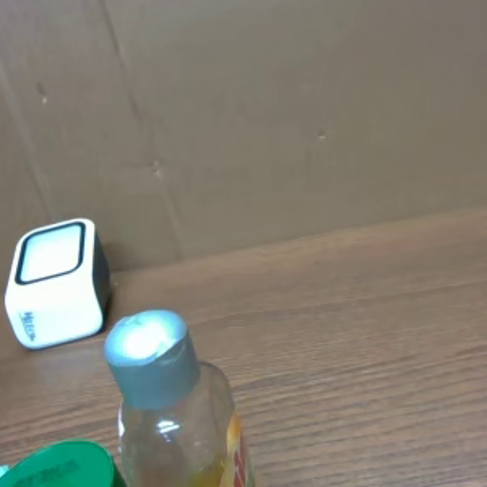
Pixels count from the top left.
d(the yellow bottle seen at (182, 440), the silver cap seen at (150, 351)): 4 cm
the silver cap width (real): 3 cm
